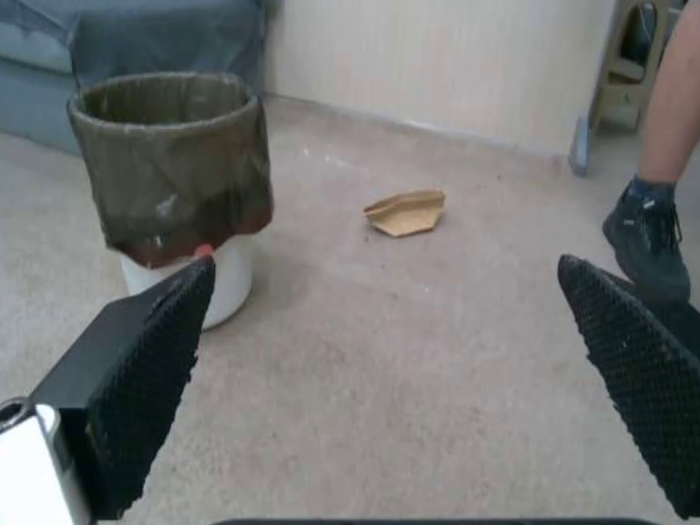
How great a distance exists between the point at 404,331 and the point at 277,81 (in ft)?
4.16

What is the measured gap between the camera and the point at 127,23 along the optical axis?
1.02 m

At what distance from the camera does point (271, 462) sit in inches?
18.24

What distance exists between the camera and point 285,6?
153.5 centimetres

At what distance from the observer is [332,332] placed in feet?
2.10

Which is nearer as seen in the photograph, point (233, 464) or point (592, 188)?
point (233, 464)

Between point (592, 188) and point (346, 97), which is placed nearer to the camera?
point (592, 188)

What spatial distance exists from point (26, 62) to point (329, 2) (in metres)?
0.95

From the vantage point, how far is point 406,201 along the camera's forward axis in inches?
37.30

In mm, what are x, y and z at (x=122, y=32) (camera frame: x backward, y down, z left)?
(-1007, -444, 585)

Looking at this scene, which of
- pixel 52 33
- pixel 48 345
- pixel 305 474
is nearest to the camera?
pixel 305 474

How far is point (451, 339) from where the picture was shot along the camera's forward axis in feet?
2.13

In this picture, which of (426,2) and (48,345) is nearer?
(48,345)

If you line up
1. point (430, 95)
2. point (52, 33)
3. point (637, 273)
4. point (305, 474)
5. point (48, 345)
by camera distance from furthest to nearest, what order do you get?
1. point (430, 95)
2. point (52, 33)
3. point (637, 273)
4. point (48, 345)
5. point (305, 474)

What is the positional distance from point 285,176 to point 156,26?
0.48 metres

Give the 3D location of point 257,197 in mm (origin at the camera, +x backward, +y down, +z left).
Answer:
(-566, -70, 133)

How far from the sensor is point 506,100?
1.39m

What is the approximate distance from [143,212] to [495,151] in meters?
1.22

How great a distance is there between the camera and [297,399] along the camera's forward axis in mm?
534

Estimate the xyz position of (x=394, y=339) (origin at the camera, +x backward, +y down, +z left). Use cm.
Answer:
(-63.7, 9.4, -7.3)

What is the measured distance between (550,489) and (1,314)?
0.81 metres

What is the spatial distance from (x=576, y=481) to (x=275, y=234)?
2.081ft

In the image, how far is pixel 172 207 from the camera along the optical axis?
47.0 centimetres
